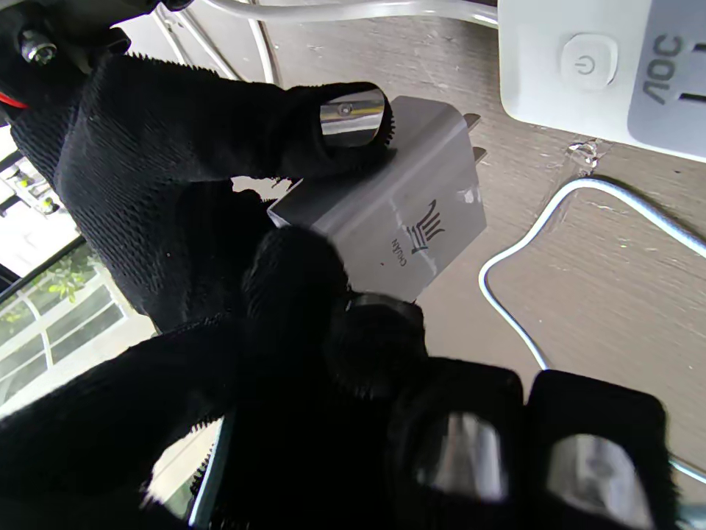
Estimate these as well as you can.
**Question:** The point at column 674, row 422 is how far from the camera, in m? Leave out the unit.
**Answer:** 0.242

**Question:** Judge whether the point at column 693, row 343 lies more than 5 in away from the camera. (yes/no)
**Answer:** yes

